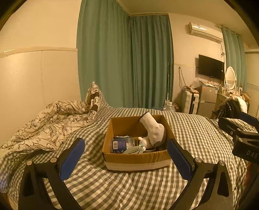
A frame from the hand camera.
The spot at x=147, y=94 and the white sock at pixel x=153, y=127 sit about 199 cm from each other.
The camera sees the dark blue can at pixel x=119, y=144 at a depth of 33 cm.
The camera is separated from the pillow at pixel x=94, y=97 by 57 cm.
The real-world distance between the crumpled floral duvet at pixel x=48, y=122 and the pillow at pixel x=94, y=97 is approximately 32 cm.
